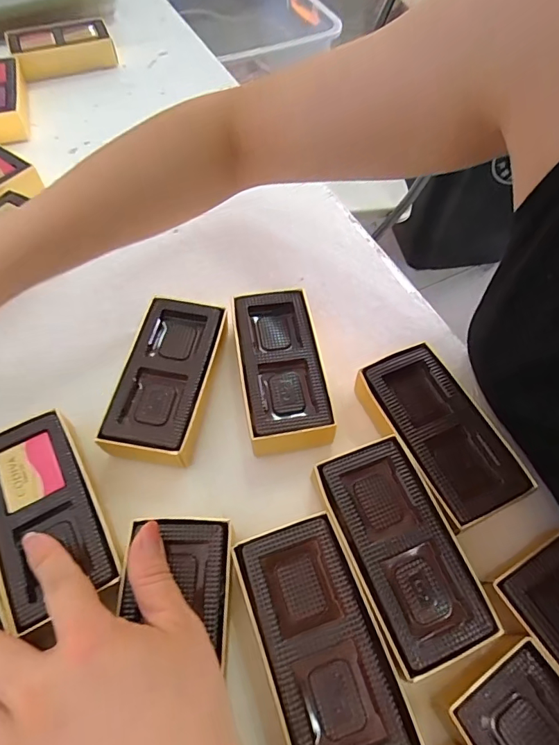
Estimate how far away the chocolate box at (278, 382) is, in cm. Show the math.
Opposite edges: (267, 293), (294, 451)
Physical size ≈ 11.4 cm
Size in the image = sqrt((294 - 267)^2 + (451 - 293)^2) = 160 px
Focal length ≈ 450 px
Depth = focal length * physical size / size in the image = 450 * 11.4 / 160 = 32.1 cm
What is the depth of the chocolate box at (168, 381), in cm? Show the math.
Opposite edges: (179, 299), (140, 459)
Physical size ≈ 11.4 cm
Size in the image = sqrt((179 - 140)^2 + (459 - 299)^2) = 165 px
Depth = focal length * physical size / size in the image = 450 * 11.4 / 165 = 31.1 cm
